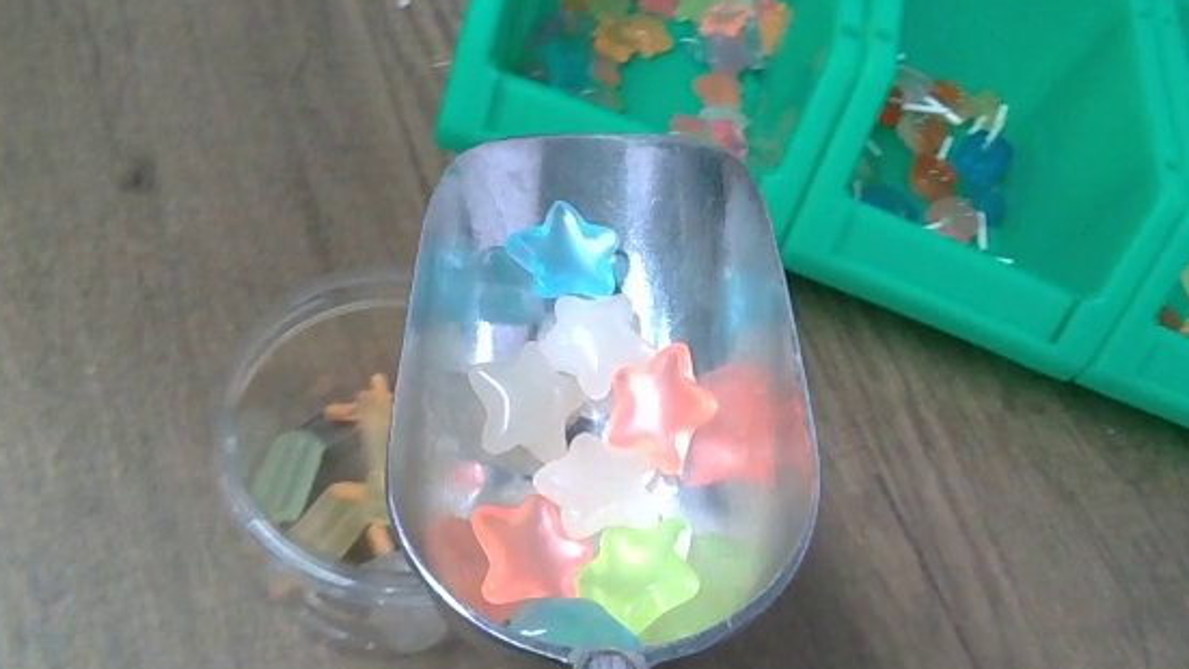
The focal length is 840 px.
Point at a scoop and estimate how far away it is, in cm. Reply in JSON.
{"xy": [702, 270], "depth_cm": 12.7}
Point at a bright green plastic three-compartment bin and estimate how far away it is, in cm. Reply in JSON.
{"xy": [1142, 91], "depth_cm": 30.4}
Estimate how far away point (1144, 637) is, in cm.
29.7
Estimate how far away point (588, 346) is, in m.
0.12
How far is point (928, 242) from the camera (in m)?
0.28
